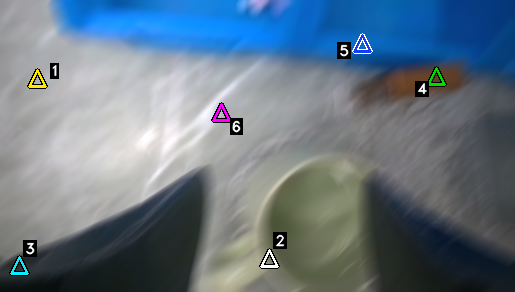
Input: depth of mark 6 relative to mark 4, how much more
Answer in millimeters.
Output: roughly 65 millimetres
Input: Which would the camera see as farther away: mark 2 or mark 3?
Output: mark 2
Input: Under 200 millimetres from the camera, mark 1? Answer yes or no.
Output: no
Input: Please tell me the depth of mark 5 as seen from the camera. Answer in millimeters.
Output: roughly 306 millimetres
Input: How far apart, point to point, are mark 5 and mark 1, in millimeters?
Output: roughly 244 millimetres
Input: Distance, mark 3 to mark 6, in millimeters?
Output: roughly 280 millimetres
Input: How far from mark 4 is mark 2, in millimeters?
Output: roughly 166 millimetres
